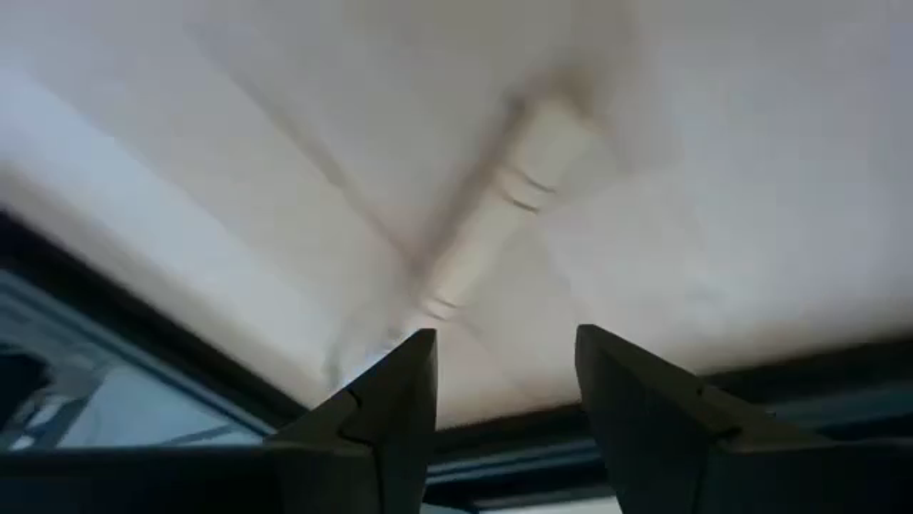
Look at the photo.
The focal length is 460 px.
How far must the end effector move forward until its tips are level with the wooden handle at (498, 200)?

2 inches.

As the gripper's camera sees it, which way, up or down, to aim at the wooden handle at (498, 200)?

Up.

